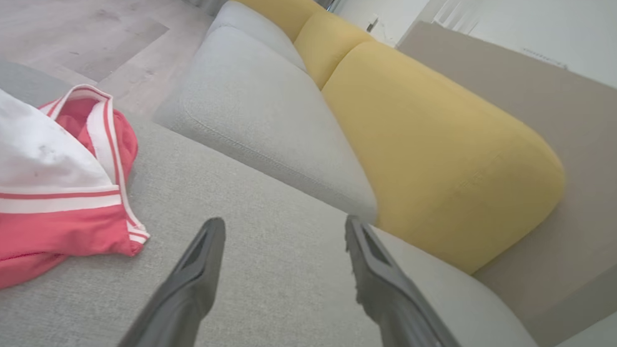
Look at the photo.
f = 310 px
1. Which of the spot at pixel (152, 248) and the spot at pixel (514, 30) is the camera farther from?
the spot at pixel (514, 30)
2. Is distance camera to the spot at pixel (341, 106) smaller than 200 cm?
yes
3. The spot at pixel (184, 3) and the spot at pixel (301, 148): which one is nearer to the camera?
the spot at pixel (301, 148)
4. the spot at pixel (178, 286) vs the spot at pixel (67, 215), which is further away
the spot at pixel (67, 215)
